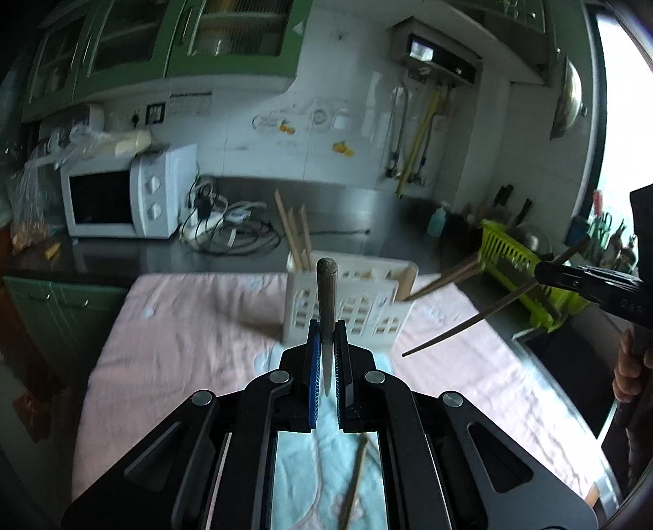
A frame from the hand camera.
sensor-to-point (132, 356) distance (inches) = 10.8
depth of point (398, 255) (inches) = 31.9
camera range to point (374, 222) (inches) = 41.9
